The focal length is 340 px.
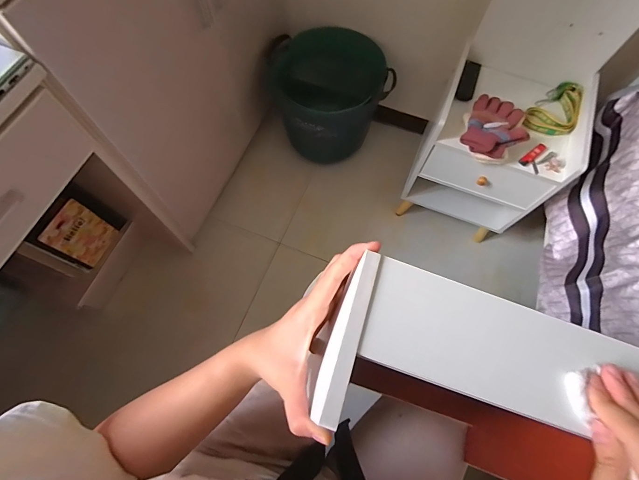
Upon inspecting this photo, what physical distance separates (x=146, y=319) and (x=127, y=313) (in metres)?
0.060

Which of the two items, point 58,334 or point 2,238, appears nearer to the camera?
point 2,238

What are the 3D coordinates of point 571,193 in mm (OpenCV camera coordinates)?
(620, -114, 828)

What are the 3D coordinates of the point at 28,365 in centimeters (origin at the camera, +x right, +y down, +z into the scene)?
(-85.8, 36.9, 99.1)

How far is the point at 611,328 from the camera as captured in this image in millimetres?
616

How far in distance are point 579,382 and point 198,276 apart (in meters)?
1.062

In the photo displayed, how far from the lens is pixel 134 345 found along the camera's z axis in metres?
1.132

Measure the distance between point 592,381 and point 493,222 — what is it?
0.847 meters

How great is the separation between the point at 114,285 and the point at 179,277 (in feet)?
0.611

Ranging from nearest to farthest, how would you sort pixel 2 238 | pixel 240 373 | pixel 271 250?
pixel 240 373, pixel 2 238, pixel 271 250

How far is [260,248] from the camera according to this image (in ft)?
3.719

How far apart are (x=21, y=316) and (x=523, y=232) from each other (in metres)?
1.533

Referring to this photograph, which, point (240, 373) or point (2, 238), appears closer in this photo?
point (240, 373)

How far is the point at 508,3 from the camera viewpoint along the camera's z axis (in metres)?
0.745

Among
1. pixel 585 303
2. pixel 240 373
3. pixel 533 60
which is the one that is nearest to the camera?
pixel 240 373

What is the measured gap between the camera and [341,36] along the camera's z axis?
0.977 meters

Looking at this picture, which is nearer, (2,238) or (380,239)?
(2,238)

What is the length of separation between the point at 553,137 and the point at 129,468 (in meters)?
1.018

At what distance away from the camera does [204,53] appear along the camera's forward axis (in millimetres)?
770

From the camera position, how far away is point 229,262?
1.128m

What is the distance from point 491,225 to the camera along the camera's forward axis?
101.9cm

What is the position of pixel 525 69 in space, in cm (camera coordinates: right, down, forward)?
(51.4, -42.6, 84.0)

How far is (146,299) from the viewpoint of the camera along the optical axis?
43.59 inches
